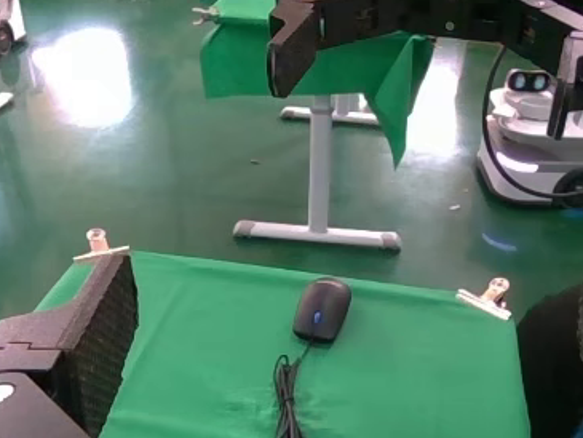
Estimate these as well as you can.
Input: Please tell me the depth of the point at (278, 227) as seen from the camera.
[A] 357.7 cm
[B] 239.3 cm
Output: [B]
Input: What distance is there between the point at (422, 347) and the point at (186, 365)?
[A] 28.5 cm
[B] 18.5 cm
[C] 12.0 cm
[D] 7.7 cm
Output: [A]
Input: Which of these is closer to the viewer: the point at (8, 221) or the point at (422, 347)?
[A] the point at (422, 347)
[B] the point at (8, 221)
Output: [A]
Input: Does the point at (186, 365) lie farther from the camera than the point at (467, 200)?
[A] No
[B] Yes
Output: [A]
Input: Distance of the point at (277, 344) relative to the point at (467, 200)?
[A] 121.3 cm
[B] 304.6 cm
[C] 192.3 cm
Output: [C]
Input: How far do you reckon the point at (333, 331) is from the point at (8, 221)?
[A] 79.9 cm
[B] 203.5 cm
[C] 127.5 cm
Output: [B]
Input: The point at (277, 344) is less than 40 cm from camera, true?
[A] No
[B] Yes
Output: [A]
